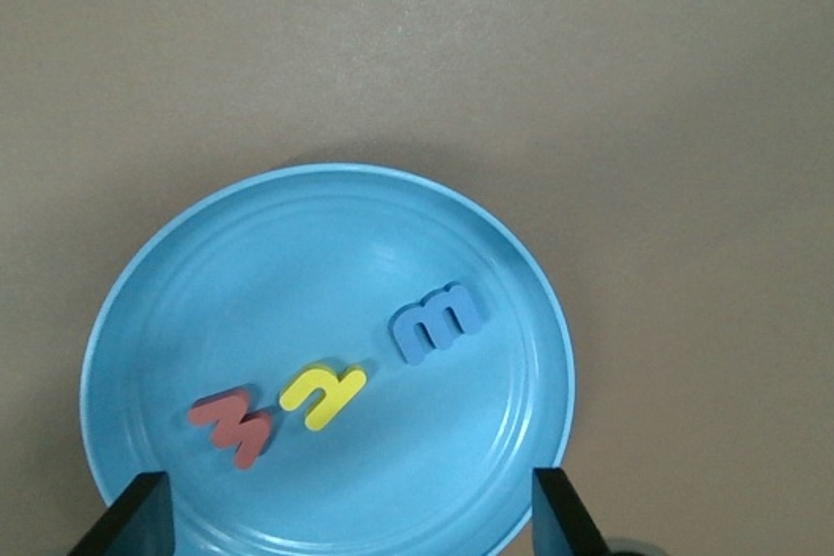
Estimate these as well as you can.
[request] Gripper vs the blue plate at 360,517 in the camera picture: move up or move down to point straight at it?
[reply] down
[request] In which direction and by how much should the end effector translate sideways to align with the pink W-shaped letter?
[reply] left 5.3 cm
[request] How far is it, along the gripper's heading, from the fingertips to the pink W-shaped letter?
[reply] 9.0 cm
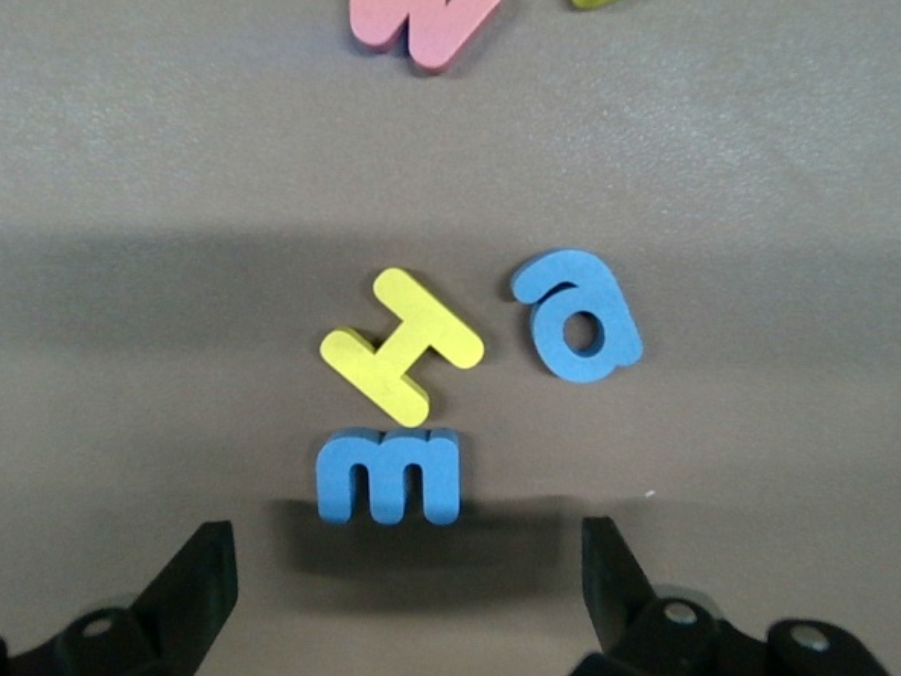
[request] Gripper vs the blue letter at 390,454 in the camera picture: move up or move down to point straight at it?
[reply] up
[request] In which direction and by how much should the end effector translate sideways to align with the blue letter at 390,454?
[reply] left 0.4 cm
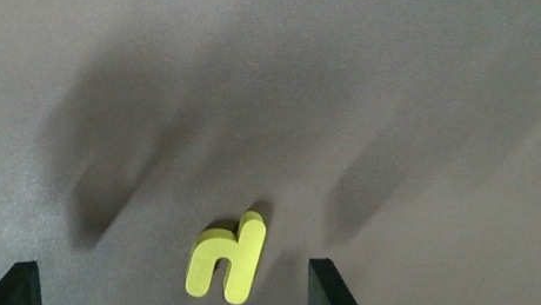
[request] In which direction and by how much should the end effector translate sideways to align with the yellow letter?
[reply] right 1.5 cm
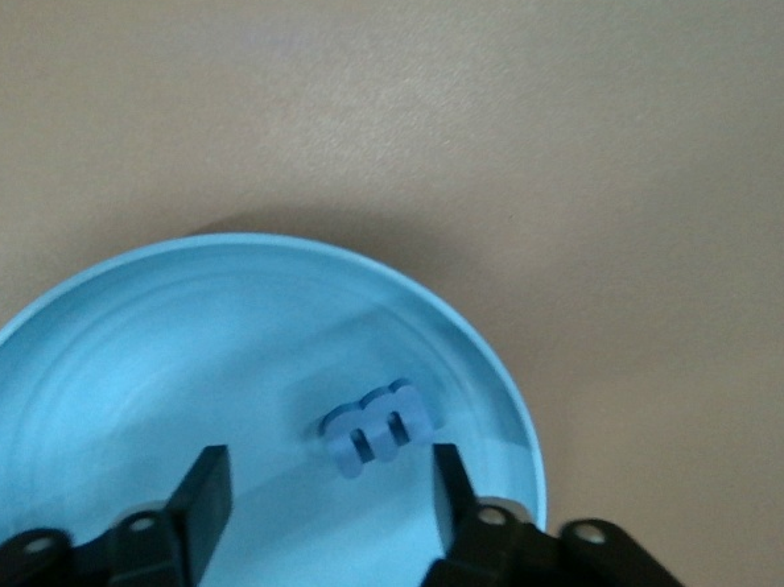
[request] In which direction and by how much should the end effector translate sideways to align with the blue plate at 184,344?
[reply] left 5.0 cm
